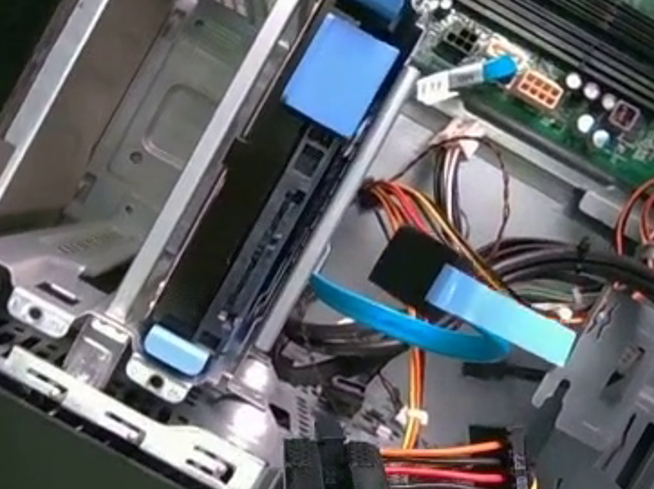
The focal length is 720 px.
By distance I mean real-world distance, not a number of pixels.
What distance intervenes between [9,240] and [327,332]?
0.122 meters

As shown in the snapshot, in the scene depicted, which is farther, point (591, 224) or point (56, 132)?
point (591, 224)

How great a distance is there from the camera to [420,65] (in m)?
0.327

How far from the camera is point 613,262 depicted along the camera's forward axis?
11.35 inches

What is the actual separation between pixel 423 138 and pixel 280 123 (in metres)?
0.162

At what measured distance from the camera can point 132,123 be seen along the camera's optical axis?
13.05 inches

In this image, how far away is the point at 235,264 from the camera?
190 mm

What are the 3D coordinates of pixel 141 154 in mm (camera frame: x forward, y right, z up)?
(334, -88, 43)

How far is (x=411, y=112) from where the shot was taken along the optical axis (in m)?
0.337

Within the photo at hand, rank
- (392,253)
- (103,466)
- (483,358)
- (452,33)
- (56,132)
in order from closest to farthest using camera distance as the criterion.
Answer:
(392,253) < (103,466) < (483,358) < (56,132) < (452,33)

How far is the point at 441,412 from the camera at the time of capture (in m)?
0.355

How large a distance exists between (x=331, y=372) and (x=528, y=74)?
0.515 ft

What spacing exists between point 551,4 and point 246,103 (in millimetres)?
194

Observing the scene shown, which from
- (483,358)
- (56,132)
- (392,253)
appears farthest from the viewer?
(56,132)

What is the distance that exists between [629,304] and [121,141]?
233 millimetres

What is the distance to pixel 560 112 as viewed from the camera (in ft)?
1.079

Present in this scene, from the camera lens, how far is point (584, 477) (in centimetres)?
30.7

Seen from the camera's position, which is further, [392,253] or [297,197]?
[297,197]

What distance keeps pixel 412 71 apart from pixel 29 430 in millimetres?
134

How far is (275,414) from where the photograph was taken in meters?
0.241

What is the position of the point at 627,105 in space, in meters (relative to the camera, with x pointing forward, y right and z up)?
(0.324, 0.135, 0.063)

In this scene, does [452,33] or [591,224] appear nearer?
[452,33]

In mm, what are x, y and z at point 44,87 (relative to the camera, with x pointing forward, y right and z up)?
(169, -69, 38)
